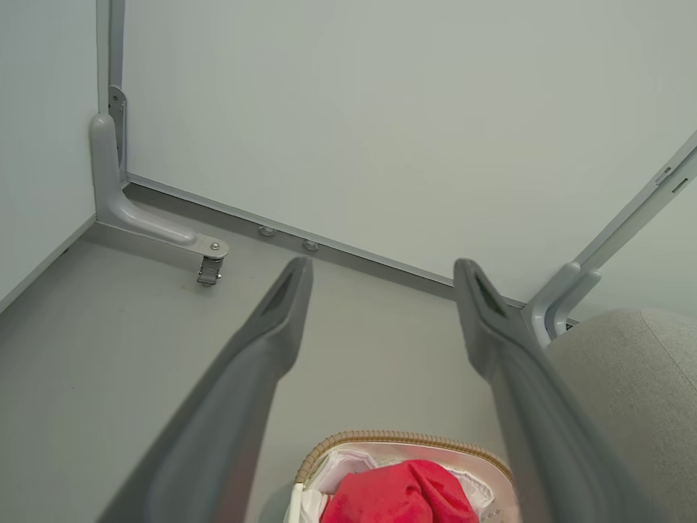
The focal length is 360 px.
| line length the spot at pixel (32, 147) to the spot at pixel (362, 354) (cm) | 55.5 |
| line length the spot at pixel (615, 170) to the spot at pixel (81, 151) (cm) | 91.7 |
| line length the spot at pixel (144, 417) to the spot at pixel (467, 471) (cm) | 43.1 |
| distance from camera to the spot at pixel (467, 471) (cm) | 45.1 |
